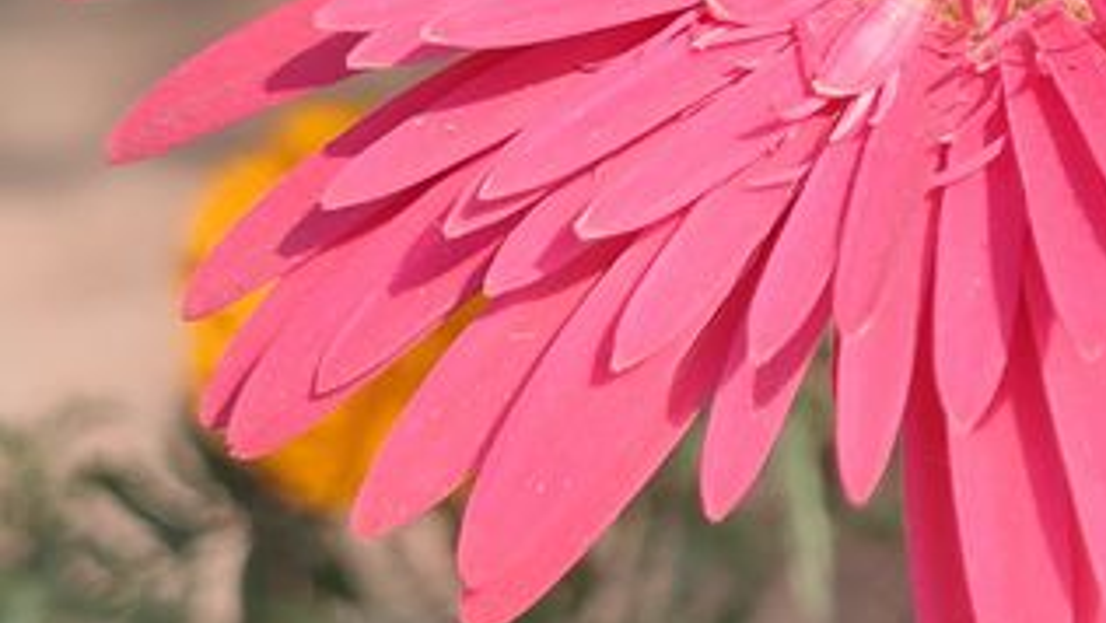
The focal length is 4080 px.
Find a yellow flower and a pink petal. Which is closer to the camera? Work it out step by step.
Yellow flower: pixel (204, 341), depth ≈ 39.7 cm
Pink petal: pixel (946, 600), depth ≈ 23.0 cm
Depths: 23.0 < 39.7
Closer: pink petal
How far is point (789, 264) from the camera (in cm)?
22.9
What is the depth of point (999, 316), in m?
0.230
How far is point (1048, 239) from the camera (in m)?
0.228
